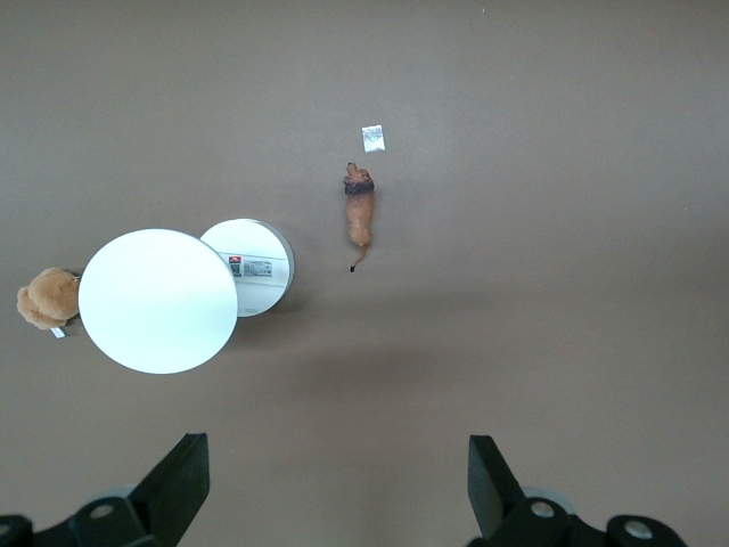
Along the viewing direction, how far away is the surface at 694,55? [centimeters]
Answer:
52.5 cm, roughly.
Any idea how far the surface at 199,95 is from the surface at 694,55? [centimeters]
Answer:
Around 59.5 cm.
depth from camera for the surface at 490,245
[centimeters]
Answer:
55.9 cm.
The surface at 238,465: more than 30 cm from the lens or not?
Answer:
Yes.
